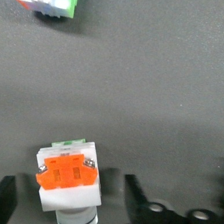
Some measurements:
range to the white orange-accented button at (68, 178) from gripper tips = 3.7cm
